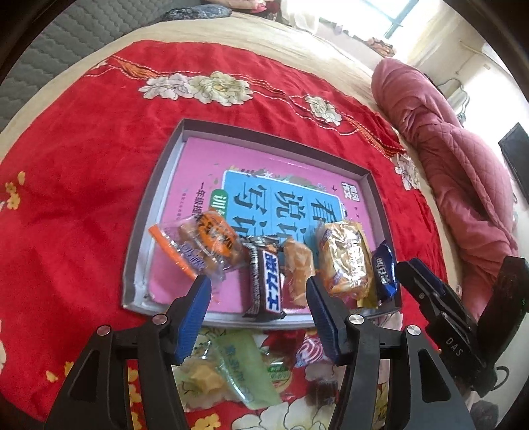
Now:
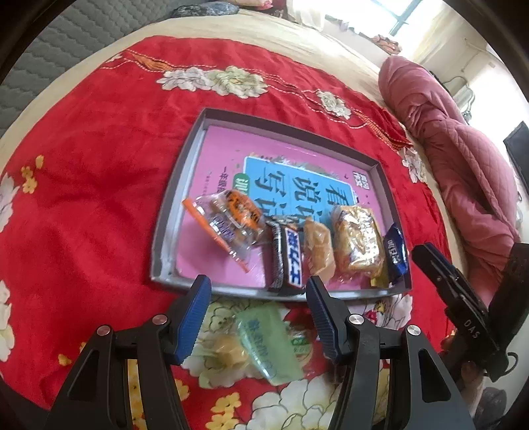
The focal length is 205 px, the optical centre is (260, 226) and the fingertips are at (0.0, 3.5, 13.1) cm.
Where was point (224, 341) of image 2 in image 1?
[200, 366]
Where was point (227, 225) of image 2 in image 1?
[196, 253]
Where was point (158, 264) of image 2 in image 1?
[131, 291]
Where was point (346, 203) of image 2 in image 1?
[333, 218]
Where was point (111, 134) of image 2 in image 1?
[89, 149]
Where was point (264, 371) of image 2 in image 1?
[242, 395]
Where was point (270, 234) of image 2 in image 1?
[247, 257]
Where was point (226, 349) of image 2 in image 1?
[202, 375]
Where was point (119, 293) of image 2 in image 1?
[95, 319]
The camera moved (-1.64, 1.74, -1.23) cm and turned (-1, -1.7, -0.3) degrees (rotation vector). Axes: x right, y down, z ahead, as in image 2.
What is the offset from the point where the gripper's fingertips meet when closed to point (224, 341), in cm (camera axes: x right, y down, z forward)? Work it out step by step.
Match in image 1: (200, 366)
Lens distortion: too large to triangulate
Estimated depth ~ 14.9 cm
Right of the camera ~ -3.0 cm
Down from the camera ~ 9.6 cm
Offset = (right, down, depth) - fingertips = (-3.0, 9.6, 14.9) - (0.0, 3.5, 13.1) = (-3.0, 6.1, 1.8) cm
Between the fingers? no
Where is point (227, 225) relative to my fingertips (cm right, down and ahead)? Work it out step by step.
Match in image 1: (196, 253)
Lens distortion: too large to triangulate
Estimated depth ~ 15.5 cm
Right of the camera = (x - centre x) * depth / focal length = (227 - 260) * 15.5 / 205 = -2.5 cm
Down from the camera = (y - centre y) * depth / focal length = (225 - 226) * 15.5 / 205 = -0.1 cm
Offset = (right, down, depth) - fingertips = (-2.5, -0.1, 15.5) - (0.0, 3.5, 13.1) = (-2.5, -3.6, 2.4) cm
Between the fingers? no
